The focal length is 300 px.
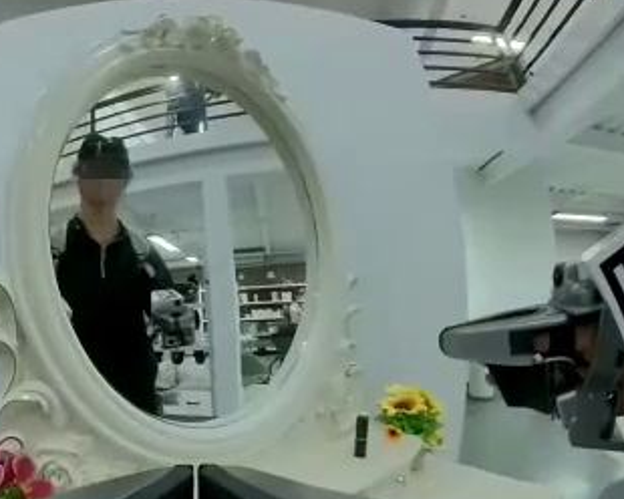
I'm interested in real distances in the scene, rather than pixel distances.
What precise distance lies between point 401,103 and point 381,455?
96.8 centimetres

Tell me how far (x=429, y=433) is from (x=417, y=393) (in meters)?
0.095

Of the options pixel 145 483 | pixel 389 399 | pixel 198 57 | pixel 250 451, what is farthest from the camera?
pixel 389 399

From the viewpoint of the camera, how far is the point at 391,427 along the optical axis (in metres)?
0.559

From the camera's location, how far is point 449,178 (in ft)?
3.283

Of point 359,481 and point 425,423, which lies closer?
point 359,481

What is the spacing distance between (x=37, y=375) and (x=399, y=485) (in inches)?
24.50

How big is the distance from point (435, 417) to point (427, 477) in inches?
4.97

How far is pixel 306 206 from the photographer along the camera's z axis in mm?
608

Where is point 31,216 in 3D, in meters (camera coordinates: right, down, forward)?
(-0.274, -0.051, 0.225)

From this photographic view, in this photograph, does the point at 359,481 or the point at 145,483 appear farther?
the point at 359,481

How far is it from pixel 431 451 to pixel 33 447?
2.348ft

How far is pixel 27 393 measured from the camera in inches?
7.28

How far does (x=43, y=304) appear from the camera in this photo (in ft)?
0.708

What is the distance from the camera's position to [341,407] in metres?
0.549

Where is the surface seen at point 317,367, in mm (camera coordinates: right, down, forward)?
(17, 202, 519)

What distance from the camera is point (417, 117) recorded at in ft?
3.314

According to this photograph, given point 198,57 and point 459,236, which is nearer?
point 198,57

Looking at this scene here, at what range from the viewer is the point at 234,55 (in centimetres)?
48.4

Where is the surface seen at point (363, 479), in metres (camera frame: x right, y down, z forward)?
(0.107, 0.346, 0.410)

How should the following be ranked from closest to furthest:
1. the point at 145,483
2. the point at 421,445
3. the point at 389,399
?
the point at 145,483, the point at 421,445, the point at 389,399

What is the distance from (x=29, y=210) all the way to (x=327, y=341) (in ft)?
1.638

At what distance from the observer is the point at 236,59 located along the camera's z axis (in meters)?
0.489
